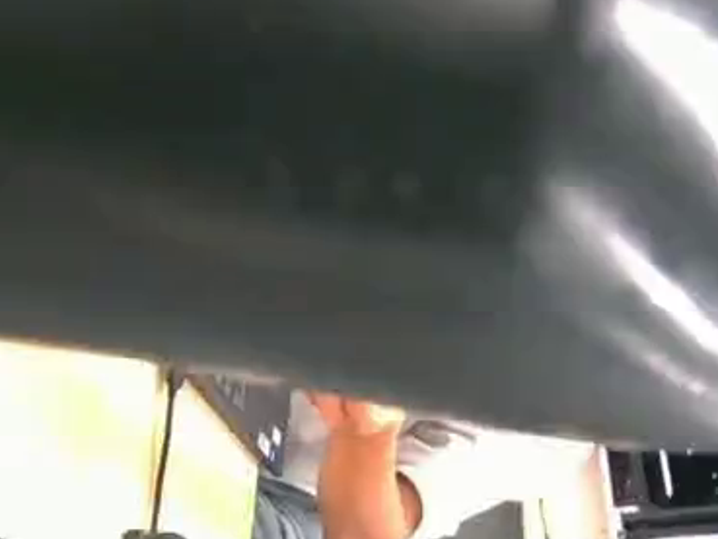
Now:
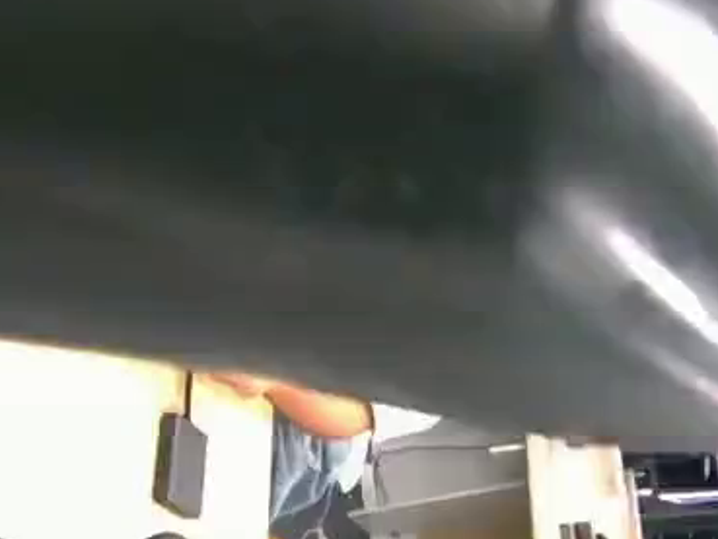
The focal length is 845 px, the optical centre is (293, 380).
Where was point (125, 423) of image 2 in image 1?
[82, 536]
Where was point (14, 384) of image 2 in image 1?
out of view
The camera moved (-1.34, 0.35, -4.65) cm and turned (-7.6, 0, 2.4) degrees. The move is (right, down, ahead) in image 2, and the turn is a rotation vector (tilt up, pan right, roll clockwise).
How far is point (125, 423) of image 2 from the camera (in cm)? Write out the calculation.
Match in image 1: (82, 536)
Lens distortion: small
Without the rotation = (82, 536) rotated by (7.6, 0, -2.4) degrees = (90, 431)
Parallax in x = 90 − 125 = -35 px
Pixels from centre = 90 − 293 = -203 px
Depth = (focal length × move right − pixels from centre × move ahead) / parallax = (845 × (-1.34) − (-203) × (-4.65)) / (-35) = (-1132.3 − 943.95) / (-35) = -2076.25 / (-35) = 59.3 cm
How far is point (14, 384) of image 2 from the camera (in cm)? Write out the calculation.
Match in image 1: out of view, so can't triangulate
Depth by eye ≈ 48.6 cm
